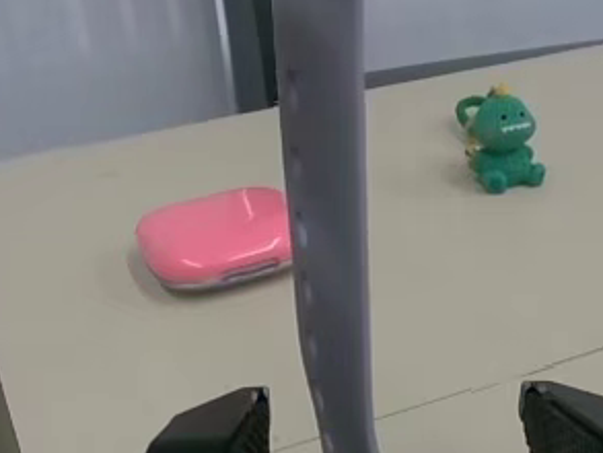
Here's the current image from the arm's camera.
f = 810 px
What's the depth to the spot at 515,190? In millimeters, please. 461 mm
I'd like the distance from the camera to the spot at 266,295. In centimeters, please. 37.7 cm
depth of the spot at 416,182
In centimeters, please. 49.0 cm
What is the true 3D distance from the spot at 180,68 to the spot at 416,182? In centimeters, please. 43.0 cm
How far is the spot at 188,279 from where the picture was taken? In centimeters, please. 38.2 cm
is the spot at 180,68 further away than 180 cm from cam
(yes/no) no
